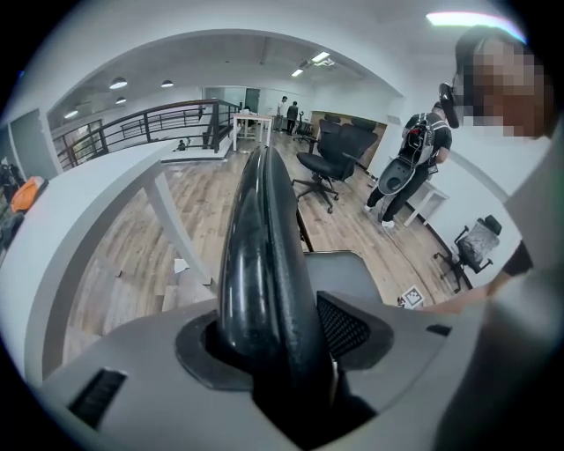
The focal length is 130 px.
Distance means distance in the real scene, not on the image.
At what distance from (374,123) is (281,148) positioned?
8.465ft

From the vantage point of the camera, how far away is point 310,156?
1.400 m

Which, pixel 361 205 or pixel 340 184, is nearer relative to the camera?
pixel 361 205

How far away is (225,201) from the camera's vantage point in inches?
52.02

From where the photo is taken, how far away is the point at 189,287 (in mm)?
684

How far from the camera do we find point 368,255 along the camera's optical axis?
1127 mm

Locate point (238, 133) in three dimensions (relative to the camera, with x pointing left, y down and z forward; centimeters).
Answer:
(150.4, -313.7, 384.4)

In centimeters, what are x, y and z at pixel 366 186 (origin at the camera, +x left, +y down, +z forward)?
(-173.4, -83.7, 246.4)

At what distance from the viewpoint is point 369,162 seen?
311.1 centimetres

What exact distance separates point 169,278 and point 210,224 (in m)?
0.542

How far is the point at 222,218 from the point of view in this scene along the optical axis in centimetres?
114.0

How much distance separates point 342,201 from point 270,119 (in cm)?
224.1

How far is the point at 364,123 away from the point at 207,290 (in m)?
2.204

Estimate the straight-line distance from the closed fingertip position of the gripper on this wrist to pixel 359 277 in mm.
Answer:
513

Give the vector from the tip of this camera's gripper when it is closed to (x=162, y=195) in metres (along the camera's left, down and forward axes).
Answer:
(0.344, -0.138, 0.183)

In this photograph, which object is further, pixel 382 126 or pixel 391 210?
pixel 382 126

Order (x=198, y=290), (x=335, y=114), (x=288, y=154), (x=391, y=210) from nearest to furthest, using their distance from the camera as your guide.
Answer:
(x=198, y=290) → (x=391, y=210) → (x=288, y=154) → (x=335, y=114)

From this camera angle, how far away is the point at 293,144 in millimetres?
4073

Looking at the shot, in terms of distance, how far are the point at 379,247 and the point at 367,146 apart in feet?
3.645

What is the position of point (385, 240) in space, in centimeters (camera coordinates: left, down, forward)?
(-119.7, 17.2, 133.2)

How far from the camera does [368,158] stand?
312.1 centimetres

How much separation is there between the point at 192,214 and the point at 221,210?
28.2 centimetres

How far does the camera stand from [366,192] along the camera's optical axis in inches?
87.14

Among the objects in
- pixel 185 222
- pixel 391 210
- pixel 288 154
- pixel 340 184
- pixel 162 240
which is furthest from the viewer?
pixel 288 154

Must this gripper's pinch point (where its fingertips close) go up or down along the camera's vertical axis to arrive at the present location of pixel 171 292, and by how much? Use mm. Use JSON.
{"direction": "down", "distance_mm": 352}

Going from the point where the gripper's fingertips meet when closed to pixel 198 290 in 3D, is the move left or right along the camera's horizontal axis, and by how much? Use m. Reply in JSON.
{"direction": "left", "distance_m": 0.521}

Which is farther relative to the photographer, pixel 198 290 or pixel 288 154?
pixel 288 154
